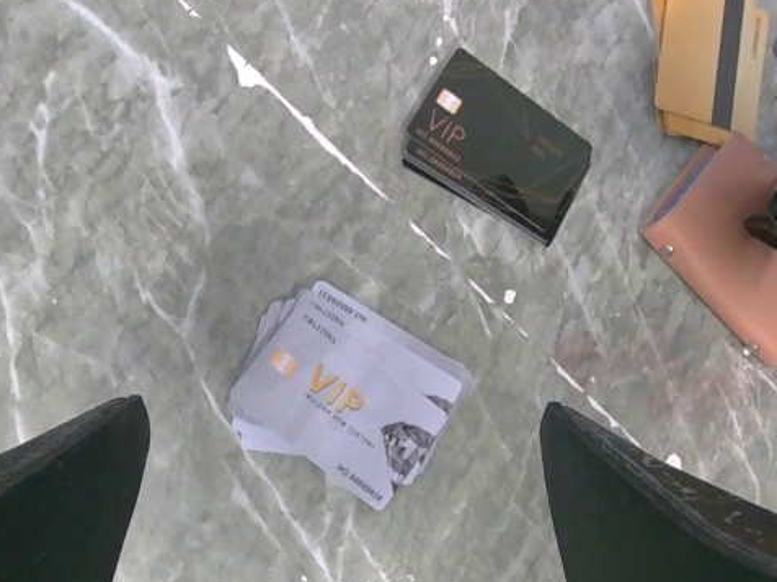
Not the pixel distance, the real one: how far is the small black rectangle at 495,150 from the card holder at 740,274 in cm? Roughly is fine.

Around 14 centimeters.

Longest visible extent of the small black rectangle at 495,150 in cm? Roughly is fine.

around 9 centimeters

